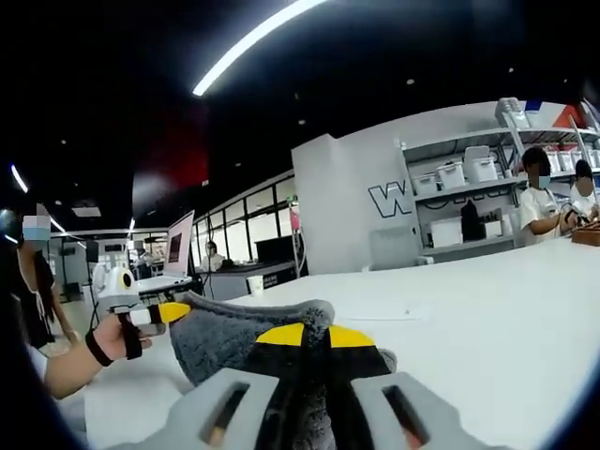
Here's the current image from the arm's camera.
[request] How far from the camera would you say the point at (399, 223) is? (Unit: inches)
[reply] approximately 97.7 inches
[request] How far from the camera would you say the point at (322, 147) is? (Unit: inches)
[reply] approximately 109.9 inches
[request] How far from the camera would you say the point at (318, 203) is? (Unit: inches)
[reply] approximately 112.6 inches
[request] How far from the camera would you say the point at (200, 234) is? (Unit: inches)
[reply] approximately 228.4 inches
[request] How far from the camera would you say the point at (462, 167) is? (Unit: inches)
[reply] approximately 63.6 inches
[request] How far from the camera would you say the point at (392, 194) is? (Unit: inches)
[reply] approximately 98.8 inches
